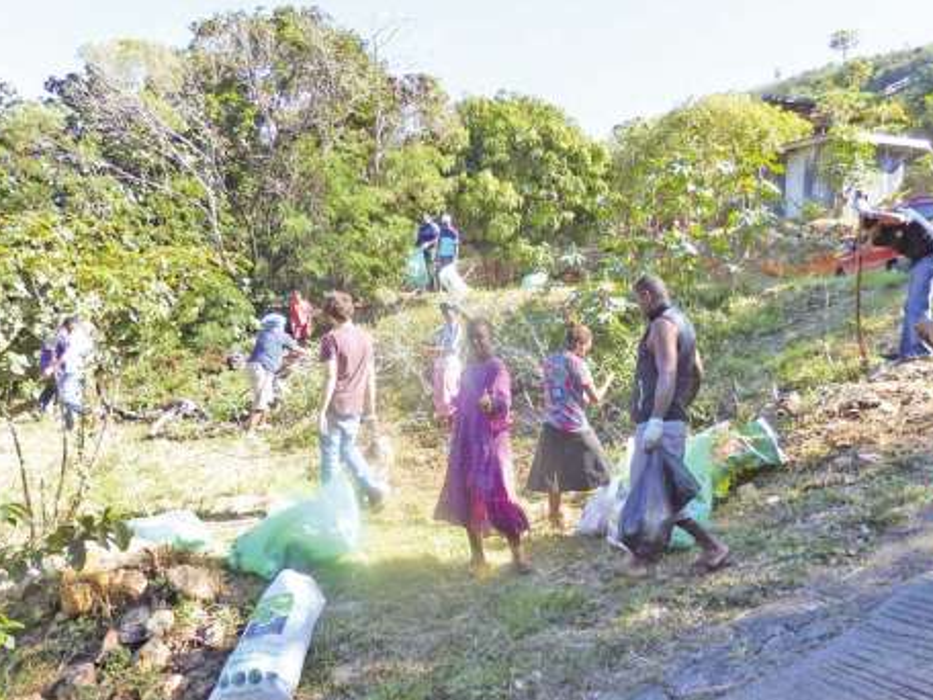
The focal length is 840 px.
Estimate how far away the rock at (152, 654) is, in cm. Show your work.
Edges: (136, 654), (172, 654)
True span ≈ 18.6 cm
Span in the image = 172 - 136 = 36 px
Depth = focal length · true span / span in the image = 840 · 18.6 / 36 = 434.0 cm
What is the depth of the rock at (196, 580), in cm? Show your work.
Edges: (164, 573), (221, 587)
True span ≈ 32.7 cm
Span in the image = √((221 - 164)² + (587 - 573)²) = 59 px
Depth = focal length · true span / span in the image = 840 · 32.7 / 59 = 465.6 cm
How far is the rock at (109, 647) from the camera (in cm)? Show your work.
Edges: (112, 627), (98, 663)
True span ≈ 20.4 cm
Span in the image = √((112 - 98)² + (663 - 627)²) = 39 px
Depth = focal length · true span / span in the image = 840 · 20.4 / 39 = 439.4 cm
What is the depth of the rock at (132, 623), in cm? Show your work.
Edges: (134, 606), (134, 646)
True span ≈ 21.6 cm
Span in the image = 646 - 606 = 40 px
Depth = focal length · true span / span in the image = 840 · 21.6 / 40 = 453.6 cm
